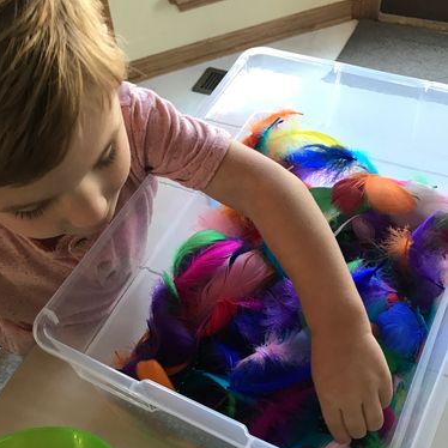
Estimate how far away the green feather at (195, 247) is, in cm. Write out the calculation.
Opposite edges: (172, 272), (224, 234)
Real span ≈ 7.1 cm
Span in the image = sqrt((224 - 172)^2 + (272 - 234)^2) = 64 px
Focal length ≈ 650 px
Distance = focal length * real span / span in the image = 650 * 7.1 / 64 = 72.1 cm
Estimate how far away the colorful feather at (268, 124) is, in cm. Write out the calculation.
Opposite edges: (244, 144), (290, 109)
Real span ≈ 7.0 cm
Span in the image = sqrt((290 - 244)^2 + (144 - 109)^2) = 58 px
Distance = focal length * real span / span in the image = 650 * 7.0 / 58 = 78.4 cm
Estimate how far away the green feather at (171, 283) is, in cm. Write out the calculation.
Opposite edges: (166, 271), (174, 297)
Real span ≈ 2.8 cm
Span in the image = sqrt((174 - 166)^2 + (297 - 271)^2) = 27 px
Distance = focal length * real span / span in the image = 650 * 2.8 / 27 = 67.4 cm
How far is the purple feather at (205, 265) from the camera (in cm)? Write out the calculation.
Opposite edges: (179, 251), (247, 251)
Real span ≈ 7.1 cm
Span in the image = 247 - 179 = 68 px
Distance = focal length * real span / span in the image = 650 * 7.1 / 68 = 67.9 cm
